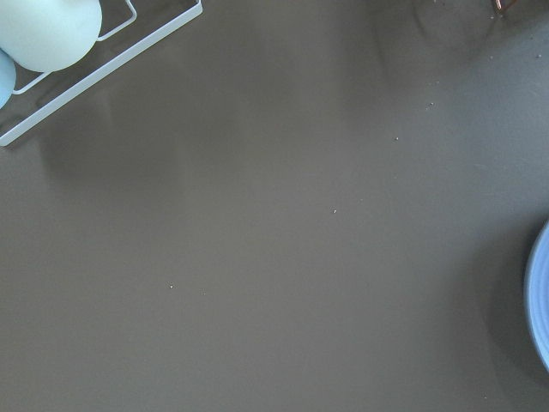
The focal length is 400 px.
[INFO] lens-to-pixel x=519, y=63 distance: 39.2 cm
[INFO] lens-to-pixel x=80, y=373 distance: 34.7 cm
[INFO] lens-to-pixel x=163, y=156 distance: 36.8 cm
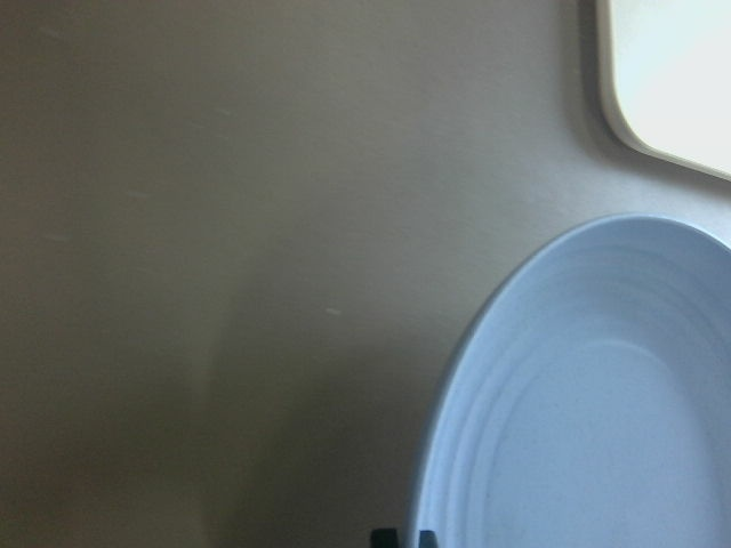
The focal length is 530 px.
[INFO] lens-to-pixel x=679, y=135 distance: 31.4 cm
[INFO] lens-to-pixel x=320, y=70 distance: 20.5 cm
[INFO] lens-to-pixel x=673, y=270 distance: 19.8 cm
